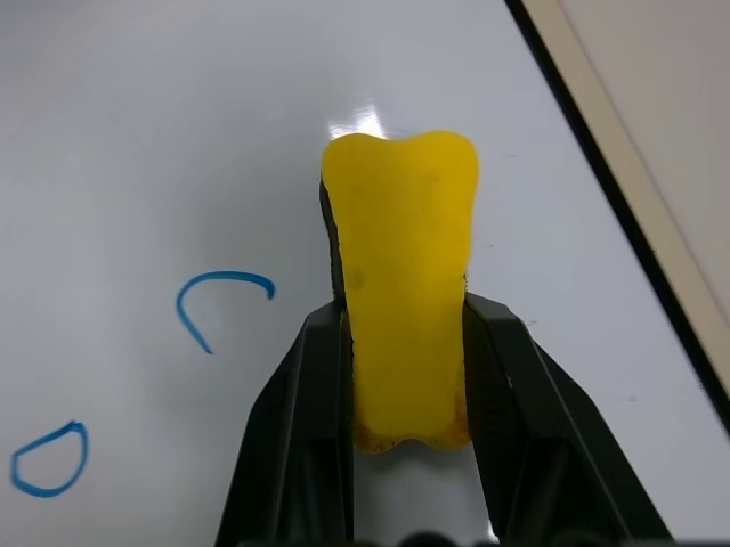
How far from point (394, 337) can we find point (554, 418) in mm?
34

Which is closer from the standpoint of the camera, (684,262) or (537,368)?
(537,368)

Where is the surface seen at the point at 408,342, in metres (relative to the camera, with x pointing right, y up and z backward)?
(0.010, -0.014, -0.090)

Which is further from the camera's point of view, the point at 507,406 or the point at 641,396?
the point at 641,396

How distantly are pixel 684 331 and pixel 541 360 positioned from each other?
0.07 m

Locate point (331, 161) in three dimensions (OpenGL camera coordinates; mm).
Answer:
(-6, 24, -95)

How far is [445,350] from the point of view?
90 millimetres

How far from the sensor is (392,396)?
0.09 meters

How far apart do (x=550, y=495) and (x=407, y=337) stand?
36 millimetres

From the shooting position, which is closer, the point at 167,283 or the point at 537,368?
the point at 537,368

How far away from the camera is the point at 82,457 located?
11.5cm

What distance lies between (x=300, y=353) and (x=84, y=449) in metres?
0.08

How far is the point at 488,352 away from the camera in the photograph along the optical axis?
77 millimetres

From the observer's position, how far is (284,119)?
0.428ft

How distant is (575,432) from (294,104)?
0.11m

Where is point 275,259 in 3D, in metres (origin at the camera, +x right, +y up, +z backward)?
(-0.023, 0.004, -0.123)

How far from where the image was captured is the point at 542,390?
0.07m

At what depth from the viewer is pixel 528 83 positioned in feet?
0.42

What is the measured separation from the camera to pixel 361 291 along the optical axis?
0.09 meters

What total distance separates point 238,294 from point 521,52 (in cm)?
10.6

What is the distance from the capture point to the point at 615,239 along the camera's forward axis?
0.12 meters
